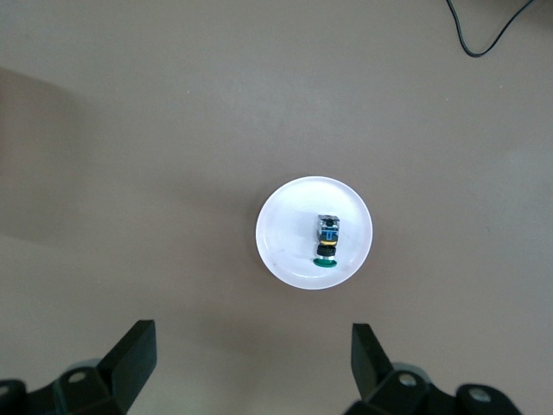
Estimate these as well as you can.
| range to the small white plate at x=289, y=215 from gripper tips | 384 mm. |
